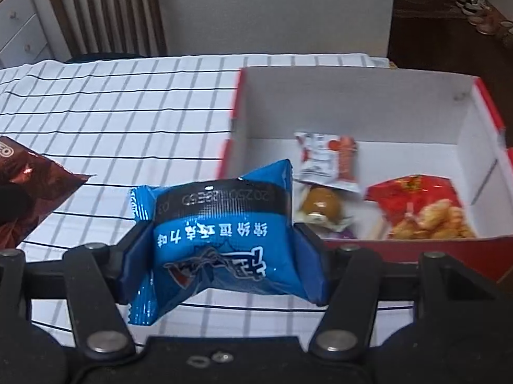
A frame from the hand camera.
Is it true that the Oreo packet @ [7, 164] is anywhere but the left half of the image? no
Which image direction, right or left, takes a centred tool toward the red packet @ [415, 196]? right
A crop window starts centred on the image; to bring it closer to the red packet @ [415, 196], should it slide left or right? right
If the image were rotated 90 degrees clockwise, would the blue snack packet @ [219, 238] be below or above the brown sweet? above
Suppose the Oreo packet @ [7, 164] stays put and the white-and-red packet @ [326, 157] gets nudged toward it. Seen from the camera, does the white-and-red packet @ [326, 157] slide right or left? left
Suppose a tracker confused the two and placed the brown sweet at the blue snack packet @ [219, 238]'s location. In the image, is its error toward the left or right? left
